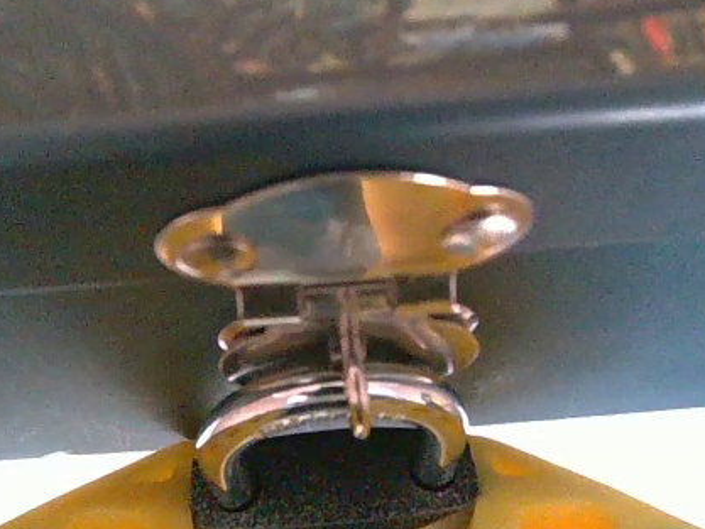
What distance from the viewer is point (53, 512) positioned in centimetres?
7.1

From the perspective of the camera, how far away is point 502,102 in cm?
3.3

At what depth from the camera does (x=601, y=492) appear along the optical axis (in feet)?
0.25

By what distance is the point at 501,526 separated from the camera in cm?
7.0

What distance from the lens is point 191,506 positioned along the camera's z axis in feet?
0.24

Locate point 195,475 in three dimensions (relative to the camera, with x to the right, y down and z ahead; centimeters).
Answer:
(-1.9, 2.5, 7.8)

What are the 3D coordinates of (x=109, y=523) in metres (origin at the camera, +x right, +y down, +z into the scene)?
(-0.027, 0.028, 0.071)

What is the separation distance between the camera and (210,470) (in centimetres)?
6.4

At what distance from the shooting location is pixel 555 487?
7.7cm

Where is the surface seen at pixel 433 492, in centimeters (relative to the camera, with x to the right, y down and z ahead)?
(0.8, 2.3, 6.8)

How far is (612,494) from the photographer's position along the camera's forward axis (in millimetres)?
75

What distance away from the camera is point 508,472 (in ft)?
0.27
